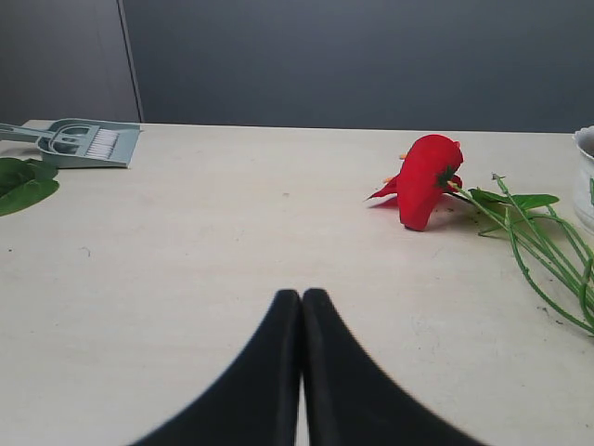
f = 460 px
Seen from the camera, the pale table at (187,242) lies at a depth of 43 cm.
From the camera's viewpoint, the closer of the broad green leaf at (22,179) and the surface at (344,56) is the broad green leaf at (22,179).
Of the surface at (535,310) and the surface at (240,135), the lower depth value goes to the surface at (535,310).
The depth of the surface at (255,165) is 57 cm.
